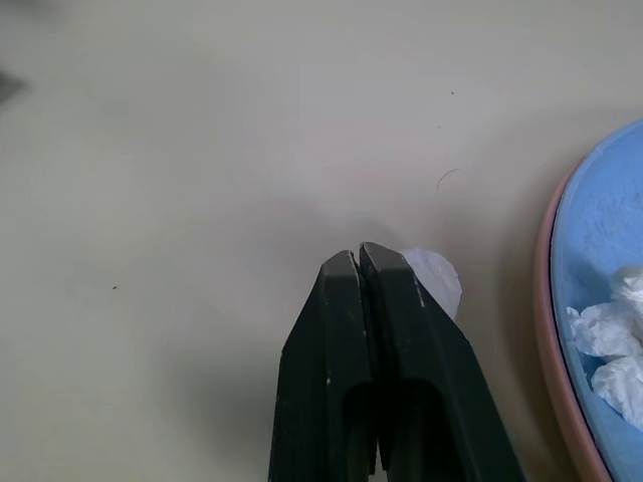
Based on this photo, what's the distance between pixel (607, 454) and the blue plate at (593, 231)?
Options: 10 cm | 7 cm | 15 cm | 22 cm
7 cm
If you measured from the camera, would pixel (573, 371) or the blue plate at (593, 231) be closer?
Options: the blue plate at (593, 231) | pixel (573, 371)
pixel (573, 371)
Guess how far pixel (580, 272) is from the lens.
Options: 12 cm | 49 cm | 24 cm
12 cm
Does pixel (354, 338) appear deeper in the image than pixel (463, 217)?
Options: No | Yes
No
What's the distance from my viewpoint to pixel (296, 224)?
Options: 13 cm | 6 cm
13 cm
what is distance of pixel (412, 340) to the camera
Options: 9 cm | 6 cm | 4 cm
6 cm
